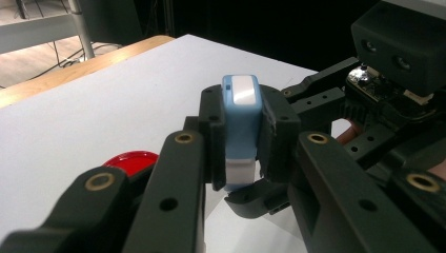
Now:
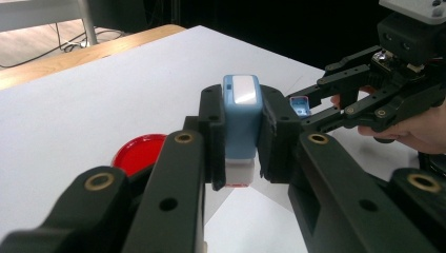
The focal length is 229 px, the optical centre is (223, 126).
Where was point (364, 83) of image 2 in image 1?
moved
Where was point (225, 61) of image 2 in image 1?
[213, 69]
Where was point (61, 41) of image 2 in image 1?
[60, 59]
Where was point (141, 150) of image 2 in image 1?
hidden
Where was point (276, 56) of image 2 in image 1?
[266, 60]
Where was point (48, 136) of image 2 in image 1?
[25, 160]
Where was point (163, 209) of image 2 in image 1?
on the gripper
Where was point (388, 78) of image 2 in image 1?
moved
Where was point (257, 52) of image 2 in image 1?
[246, 57]
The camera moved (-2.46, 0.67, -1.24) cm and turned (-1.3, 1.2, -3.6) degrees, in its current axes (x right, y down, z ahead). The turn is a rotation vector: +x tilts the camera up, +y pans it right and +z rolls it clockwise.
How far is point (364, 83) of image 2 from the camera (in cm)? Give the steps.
Same point in image 1: it moved, so can't triangulate
Depth: about 22.8 cm
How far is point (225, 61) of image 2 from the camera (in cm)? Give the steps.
Same point in image 1: (213, 69)
Lens distortion: small
Corrected for the turn = (213, 69) rotated by (1.3, -1.2, 3.6) degrees = (212, 63)
Shift in x = 212 - 225 = -13 px
Pixels from centre = 212 - 223 = -11 px
Depth = (focal length * move right - pixels from centre * move ahead) / shift = (229 * (-2.46) - (-11) * (-1.24)) / (-13) = (-563.34 - 13.64) / (-13) = -576.98 / (-13) = 44.4 cm
